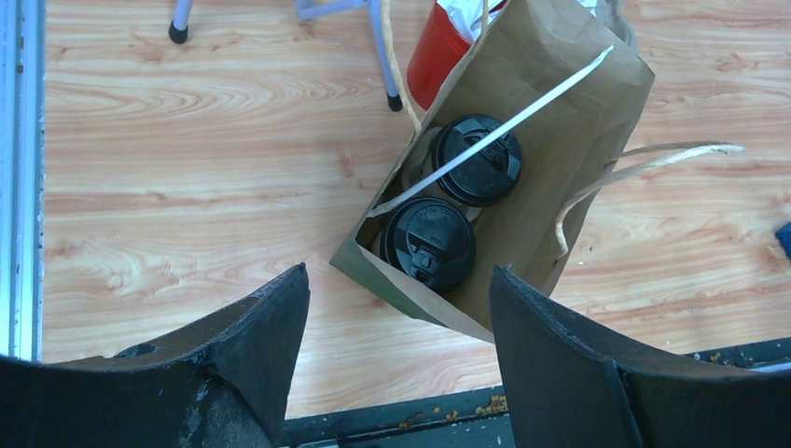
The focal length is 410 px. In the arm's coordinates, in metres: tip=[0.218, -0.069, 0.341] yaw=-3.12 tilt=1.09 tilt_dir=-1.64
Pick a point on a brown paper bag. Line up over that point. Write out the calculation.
Brown paper bag: pixel (548, 37)
Going straight down, the gripper lands at: (348, 296)
Error right in the picture ~ 0.122 m
Error up in the picture ~ 0.179 m
Picture right, in the arm's axes = (cos(yaw), sin(yaw)) = (cos(-3.12), sin(-3.12)) = (-1.000, -0.022)
Picture up, in the arm's axes = (-sin(yaw), cos(yaw)) = (0.022, -1.000)
Move = error right * picture right + error up * picture up = 0.122 * (-1.000, -0.022) + 0.179 * (0.022, -1.000) = (-0.118, -0.182) m
Target = tip + move = (0.218, -0.069) + (-0.118, -0.182) = (0.100, -0.251) m
Length of the move = sqrt((-0.118)**2 + (-0.182)**2) = 0.217 m
Lined up already (within 0.02 m)? 0.217 >= 0.02, so no
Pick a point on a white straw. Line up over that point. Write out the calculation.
White straw: pixel (577, 77)
Going straight down, the gripper lands at: (348, 296)
Error right in the picture ~ 0.138 m
Error up in the picture ~ 0.146 m
Picture right, in the arm's axes = (cos(yaw), sin(yaw)) = (cos(-3.12), sin(-3.12)) = (-1.000, -0.022)
Picture up, in the arm's axes = (-sin(yaw), cos(yaw)) = (0.022, -1.000)
Move = error right * picture right + error up * picture up = 0.138 * (-1.000, -0.022) + 0.146 * (0.022, -1.000) = (-0.135, -0.149) m
Target = tip + move = (0.218, -0.069) + (-0.135, -0.149) = (0.083, -0.218) m
Length of the move = sqrt((-0.135)**2 + (-0.149)**2) = 0.201 m
Lined up already (within 0.02 m)? 0.201 >= 0.02, so no
